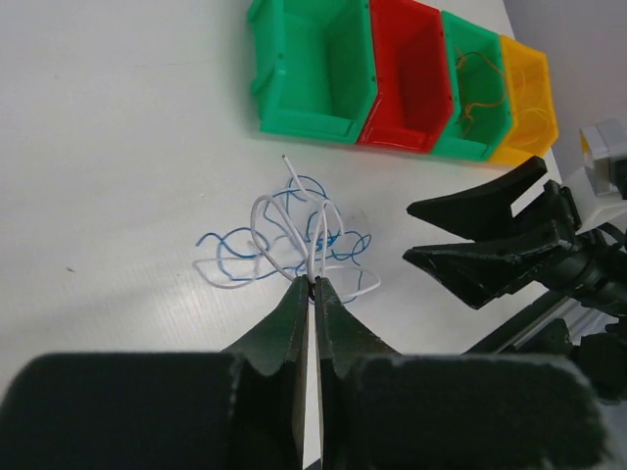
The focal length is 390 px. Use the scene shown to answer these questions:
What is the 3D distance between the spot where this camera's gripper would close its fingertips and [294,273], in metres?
0.280

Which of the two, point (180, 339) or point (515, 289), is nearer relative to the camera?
point (515, 289)

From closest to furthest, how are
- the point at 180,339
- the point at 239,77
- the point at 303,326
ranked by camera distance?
the point at 303,326
the point at 180,339
the point at 239,77

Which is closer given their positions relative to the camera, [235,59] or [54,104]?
[54,104]

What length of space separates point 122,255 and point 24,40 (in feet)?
0.666

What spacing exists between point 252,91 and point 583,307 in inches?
27.37

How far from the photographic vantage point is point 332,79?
0.478 meters

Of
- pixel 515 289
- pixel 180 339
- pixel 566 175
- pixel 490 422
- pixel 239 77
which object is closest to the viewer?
pixel 490 422

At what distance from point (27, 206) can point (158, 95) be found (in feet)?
0.512

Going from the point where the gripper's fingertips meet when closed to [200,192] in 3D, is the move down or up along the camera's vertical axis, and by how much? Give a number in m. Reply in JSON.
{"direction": "up", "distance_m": 0.066}

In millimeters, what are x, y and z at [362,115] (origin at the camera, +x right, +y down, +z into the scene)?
(53, -143, 434)

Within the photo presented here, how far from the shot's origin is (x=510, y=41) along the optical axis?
56.8 cm

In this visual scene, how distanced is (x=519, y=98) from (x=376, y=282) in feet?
1.368

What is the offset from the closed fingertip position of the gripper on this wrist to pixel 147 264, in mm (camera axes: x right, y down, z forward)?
(-155, 5, 205)

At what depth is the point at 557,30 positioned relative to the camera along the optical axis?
71.0cm

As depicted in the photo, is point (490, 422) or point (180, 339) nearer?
point (490, 422)

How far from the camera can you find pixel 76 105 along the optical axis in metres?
0.344

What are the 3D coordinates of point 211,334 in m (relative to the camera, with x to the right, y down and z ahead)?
(-0.102, 0.091, 0.375)

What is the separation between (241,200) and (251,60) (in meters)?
0.166

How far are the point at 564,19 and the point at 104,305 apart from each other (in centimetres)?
87.0

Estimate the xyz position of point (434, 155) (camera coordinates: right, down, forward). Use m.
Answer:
(0.163, -0.118, 0.527)

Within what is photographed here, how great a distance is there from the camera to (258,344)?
82 millimetres

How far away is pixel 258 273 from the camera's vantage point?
0.407m

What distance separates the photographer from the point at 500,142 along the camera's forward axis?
55.5 cm

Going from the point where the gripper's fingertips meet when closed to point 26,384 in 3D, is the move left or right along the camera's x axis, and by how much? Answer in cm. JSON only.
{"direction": "left", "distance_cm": 2.3}

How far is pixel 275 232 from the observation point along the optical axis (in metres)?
0.423

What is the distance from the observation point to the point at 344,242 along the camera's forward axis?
1.529 ft
